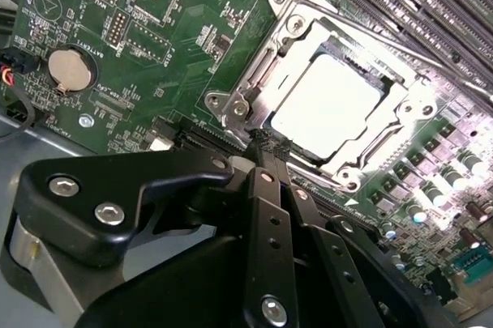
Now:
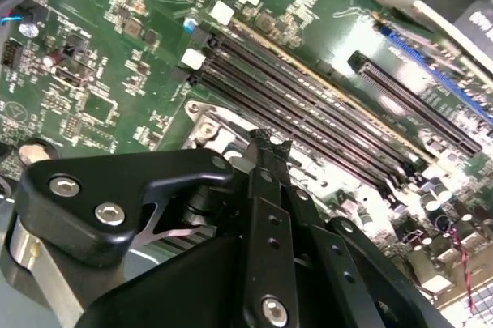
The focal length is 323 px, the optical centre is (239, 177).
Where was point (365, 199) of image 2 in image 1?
[474, 134]
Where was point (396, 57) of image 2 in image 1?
out of view
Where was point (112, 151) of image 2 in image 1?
[166, 64]
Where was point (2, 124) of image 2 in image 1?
[28, 24]
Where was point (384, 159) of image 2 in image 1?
out of view
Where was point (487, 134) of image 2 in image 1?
out of view
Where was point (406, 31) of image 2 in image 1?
out of view
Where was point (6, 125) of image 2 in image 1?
[34, 27]
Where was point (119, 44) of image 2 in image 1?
out of view
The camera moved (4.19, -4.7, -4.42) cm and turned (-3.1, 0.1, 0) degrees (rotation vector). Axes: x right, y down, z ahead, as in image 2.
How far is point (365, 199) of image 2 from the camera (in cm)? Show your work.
Same point in image 1: (474, 134)
Lens distortion: small
Without the rotation = (474, 134) rotated by (3.1, -0.1, 0) degrees = (475, 116)
Parallax in x = 475 - 365 = 110 px
Pixels from centre = 475 - 239 = 236 px
Depth = (focal length * move right - pixels from centre * move ahead) / parallax = (323 * 4.19 - 236 * (-4.42)) / 110 = (1353.37 - (-1043.12)) / 110 = 2396.49 / 110 = 21.8 cm
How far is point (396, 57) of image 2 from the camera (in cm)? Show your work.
Same point in image 1: out of view, so can't triangulate
Estimated depth ≈ 15.9 cm
